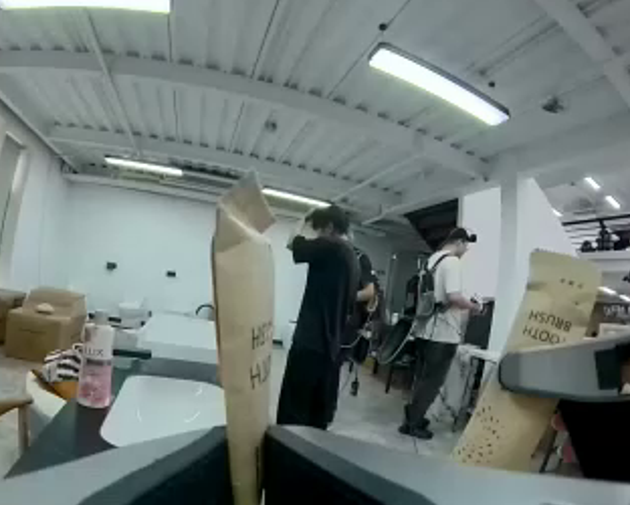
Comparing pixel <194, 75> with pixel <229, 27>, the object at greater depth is pixel <194, 75>.
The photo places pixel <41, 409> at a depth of 1.0 metres.
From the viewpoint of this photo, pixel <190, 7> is 1.7 metres away.
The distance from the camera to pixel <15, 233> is 3.0 metres.
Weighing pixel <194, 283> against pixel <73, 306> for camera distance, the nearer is pixel <73, 306>.
